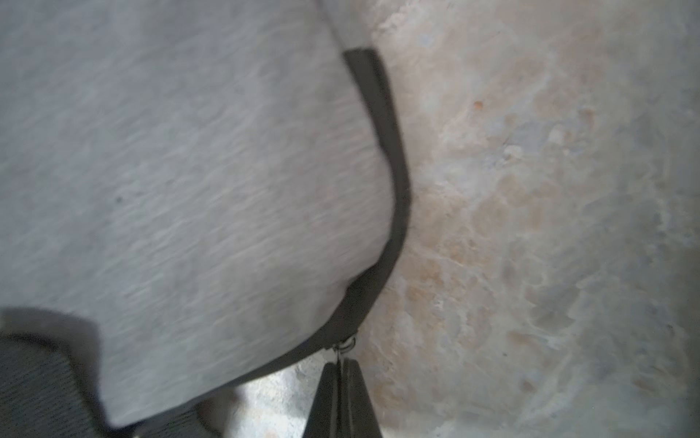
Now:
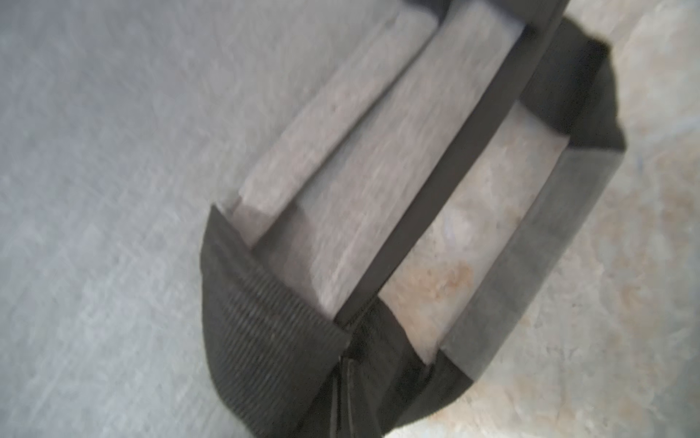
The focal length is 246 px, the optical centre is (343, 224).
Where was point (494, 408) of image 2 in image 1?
out of view
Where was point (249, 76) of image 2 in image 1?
out of view
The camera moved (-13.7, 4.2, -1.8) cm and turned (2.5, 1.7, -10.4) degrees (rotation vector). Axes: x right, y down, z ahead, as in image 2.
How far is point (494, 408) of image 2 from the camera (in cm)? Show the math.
In image 1: out of view, so can't triangulate
Depth ≈ 11.9 cm
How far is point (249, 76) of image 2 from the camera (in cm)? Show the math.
In image 1: out of view, so can't triangulate
Depth ≈ 9.6 cm
